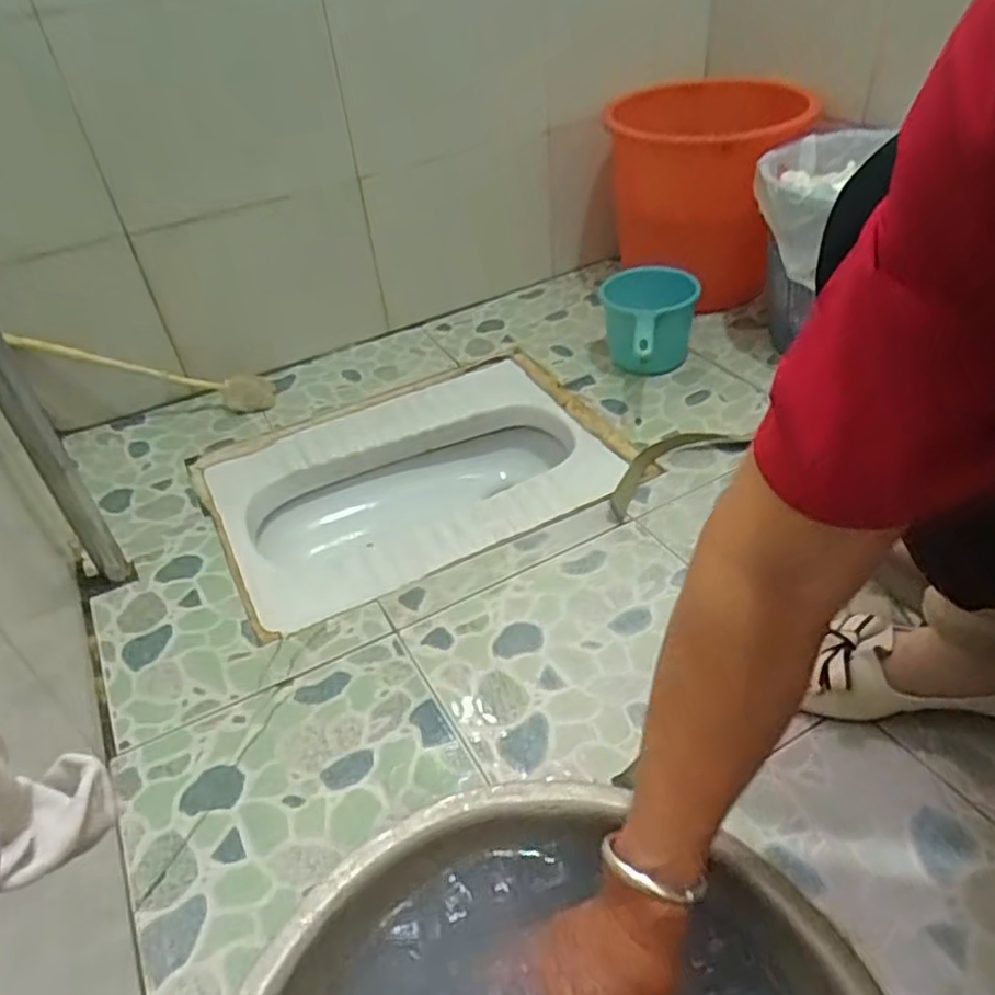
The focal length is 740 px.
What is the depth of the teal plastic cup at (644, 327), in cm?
102.4
